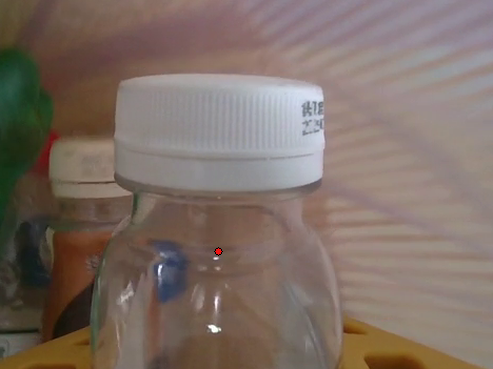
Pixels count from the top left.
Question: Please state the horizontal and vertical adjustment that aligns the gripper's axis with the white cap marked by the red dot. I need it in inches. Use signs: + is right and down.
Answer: (0.0, -1.2)

